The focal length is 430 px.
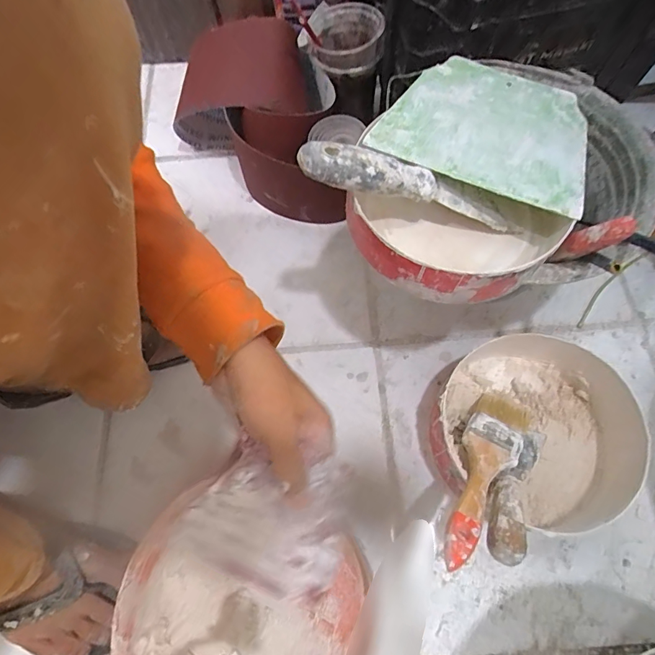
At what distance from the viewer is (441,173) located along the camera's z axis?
1.103 feet

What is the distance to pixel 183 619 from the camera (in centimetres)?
39.2

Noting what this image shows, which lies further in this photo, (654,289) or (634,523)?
(654,289)

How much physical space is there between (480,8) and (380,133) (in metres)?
0.195

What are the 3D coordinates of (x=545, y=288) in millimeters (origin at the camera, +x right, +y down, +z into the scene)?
(254, -45, 503)

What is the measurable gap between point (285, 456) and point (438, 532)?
213 mm

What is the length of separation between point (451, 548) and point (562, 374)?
247 millimetres

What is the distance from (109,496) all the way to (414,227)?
0.403 m

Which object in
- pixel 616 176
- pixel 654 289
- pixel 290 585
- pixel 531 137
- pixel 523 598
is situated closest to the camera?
pixel 290 585

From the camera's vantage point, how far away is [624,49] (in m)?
0.525

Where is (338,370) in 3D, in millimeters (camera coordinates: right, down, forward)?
(13, 49, 489)

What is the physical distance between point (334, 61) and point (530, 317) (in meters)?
0.377

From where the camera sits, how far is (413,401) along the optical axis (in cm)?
46.8

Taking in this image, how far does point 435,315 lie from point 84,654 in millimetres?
470

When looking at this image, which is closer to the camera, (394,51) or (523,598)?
(523,598)

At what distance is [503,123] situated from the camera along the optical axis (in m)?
0.357

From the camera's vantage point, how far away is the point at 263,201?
1.864 ft

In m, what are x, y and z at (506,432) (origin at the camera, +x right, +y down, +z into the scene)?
(0.168, 0.098, 0.405)

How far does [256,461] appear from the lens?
0.314 metres

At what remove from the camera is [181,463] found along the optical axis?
45.2 centimetres

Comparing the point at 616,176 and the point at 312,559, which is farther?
the point at 616,176

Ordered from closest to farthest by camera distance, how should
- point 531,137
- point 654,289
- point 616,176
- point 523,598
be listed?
point 531,137 → point 523,598 → point 616,176 → point 654,289

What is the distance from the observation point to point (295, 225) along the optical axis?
55.8cm
